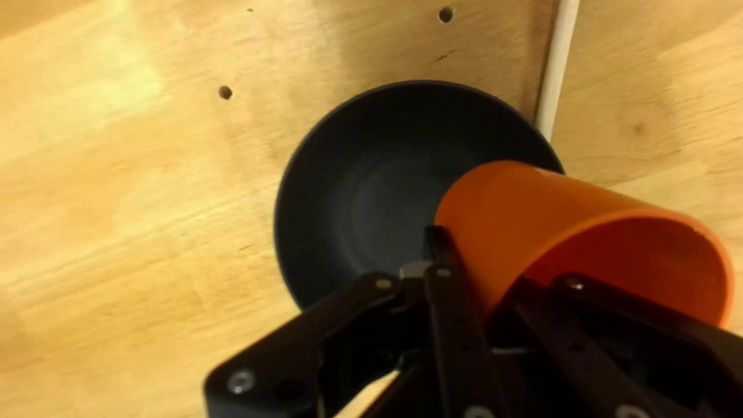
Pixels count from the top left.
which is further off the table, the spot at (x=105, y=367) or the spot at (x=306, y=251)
the spot at (x=306, y=251)

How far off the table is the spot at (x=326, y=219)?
2.8cm

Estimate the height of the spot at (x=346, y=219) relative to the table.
1.6cm

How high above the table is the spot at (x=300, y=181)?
5.6cm

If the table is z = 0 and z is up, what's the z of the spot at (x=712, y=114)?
0.0cm

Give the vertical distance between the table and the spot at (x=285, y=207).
6.1cm

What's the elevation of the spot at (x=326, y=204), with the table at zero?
3.0cm

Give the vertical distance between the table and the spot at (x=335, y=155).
4.1cm

